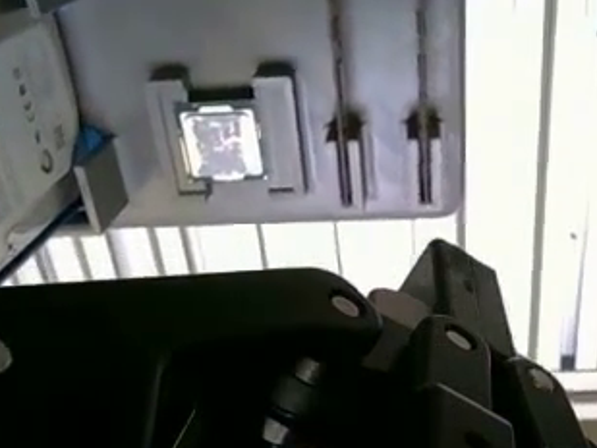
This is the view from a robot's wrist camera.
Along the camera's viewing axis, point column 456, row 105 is 35 centimetres out.
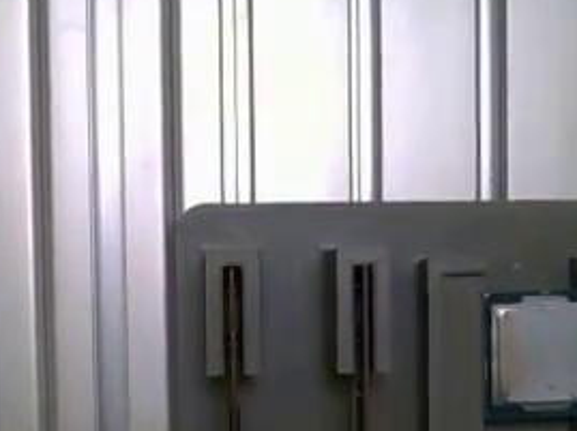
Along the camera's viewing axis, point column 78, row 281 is 25 centimetres out.
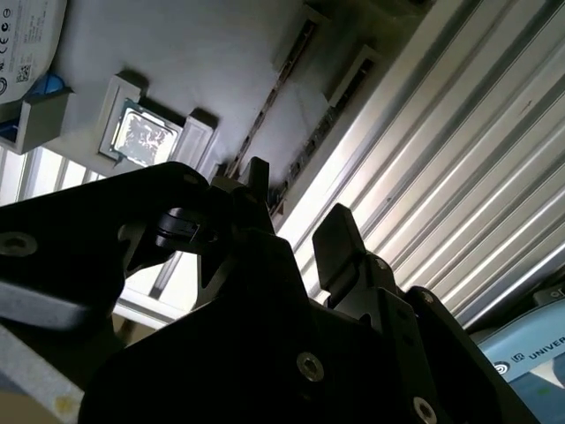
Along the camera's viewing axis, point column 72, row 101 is 22 centimetres out.
